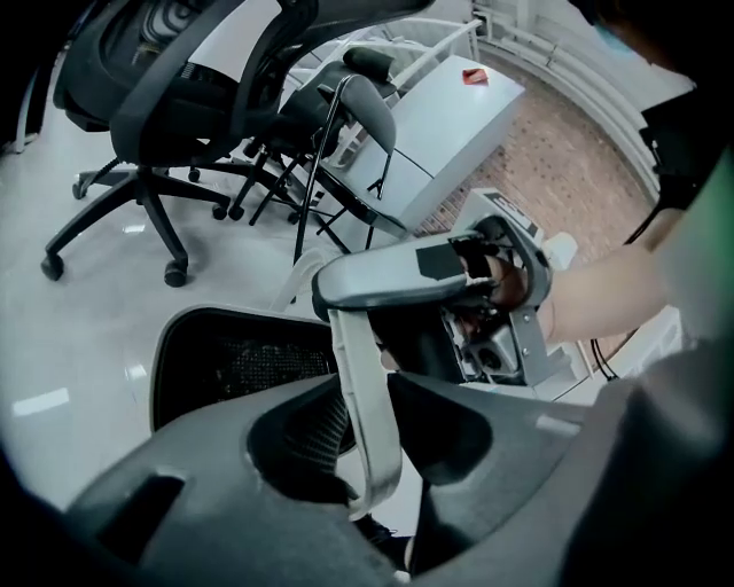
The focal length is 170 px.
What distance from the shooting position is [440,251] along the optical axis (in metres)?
0.106

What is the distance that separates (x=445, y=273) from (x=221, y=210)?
32.67 inches

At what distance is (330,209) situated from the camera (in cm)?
111.7

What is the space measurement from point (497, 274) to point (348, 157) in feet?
3.911

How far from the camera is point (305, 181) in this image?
3.507 ft

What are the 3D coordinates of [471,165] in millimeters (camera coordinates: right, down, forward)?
(737, -866, 966)

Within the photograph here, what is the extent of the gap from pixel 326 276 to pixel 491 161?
67.45 inches

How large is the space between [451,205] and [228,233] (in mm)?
1490

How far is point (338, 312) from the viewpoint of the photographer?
4.19 inches

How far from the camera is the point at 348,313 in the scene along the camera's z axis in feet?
0.352

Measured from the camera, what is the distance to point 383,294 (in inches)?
3.95

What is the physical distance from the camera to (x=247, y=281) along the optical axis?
0.496m

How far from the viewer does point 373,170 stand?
0.891 metres

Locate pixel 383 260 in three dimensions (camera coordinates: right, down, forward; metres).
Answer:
(0.010, -0.016, 0.103)

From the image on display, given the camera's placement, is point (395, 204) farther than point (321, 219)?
No

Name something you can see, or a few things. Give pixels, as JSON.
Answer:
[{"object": "bin", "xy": [247, 367]}, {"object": "strap", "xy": [365, 401]}]

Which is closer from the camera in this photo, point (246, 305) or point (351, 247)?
point (246, 305)

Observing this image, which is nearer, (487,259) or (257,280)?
(487,259)
